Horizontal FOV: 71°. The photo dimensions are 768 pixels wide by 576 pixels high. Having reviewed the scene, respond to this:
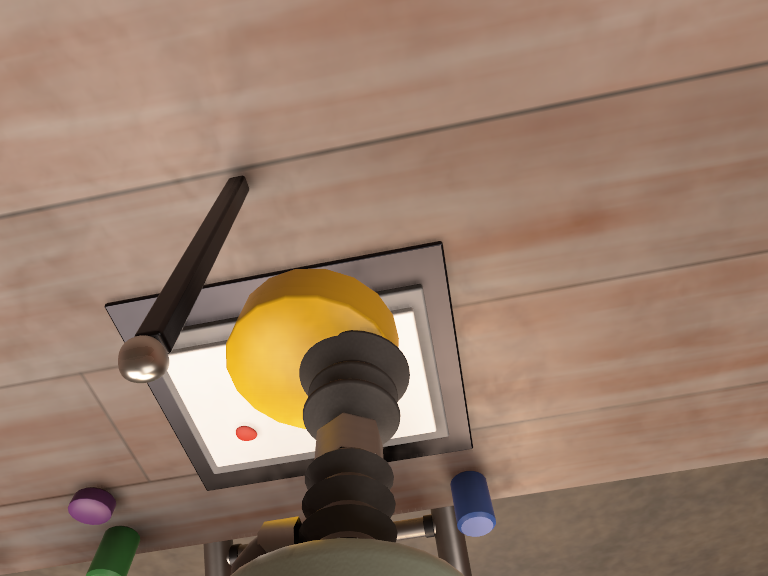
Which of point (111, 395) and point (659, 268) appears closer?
point (659, 268)

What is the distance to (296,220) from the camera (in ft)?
1.256

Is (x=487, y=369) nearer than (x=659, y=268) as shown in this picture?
No

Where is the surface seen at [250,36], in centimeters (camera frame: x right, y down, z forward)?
(-7.9, -14.9, 32.0)

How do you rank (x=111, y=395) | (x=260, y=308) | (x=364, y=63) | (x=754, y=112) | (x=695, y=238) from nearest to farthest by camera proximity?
1. (x=260, y=308)
2. (x=364, y=63)
3. (x=754, y=112)
4. (x=695, y=238)
5. (x=111, y=395)

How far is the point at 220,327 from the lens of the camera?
0.413 metres

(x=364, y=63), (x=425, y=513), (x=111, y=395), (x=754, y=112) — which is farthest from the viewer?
(x=425, y=513)

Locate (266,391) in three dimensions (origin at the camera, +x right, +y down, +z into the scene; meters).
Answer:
(-0.027, 0.024, 0.125)

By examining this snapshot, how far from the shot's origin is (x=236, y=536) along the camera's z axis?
56.7cm

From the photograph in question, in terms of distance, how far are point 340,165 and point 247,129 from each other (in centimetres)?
6.4

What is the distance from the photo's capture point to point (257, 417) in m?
0.454

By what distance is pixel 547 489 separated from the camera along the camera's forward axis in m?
0.546

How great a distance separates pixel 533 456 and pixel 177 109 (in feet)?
1.402

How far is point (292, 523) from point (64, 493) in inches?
21.61

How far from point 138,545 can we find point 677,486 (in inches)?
68.81

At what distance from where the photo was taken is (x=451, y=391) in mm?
466

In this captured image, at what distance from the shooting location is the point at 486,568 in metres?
1.968

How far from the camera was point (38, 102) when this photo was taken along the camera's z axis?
0.335m

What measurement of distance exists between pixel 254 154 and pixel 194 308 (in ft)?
0.432

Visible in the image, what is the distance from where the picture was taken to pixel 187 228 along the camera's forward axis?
383 mm

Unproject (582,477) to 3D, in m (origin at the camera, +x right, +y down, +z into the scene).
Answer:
(0.198, 0.189, 0.538)

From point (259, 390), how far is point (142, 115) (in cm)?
28.3

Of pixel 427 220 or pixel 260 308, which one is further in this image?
pixel 427 220
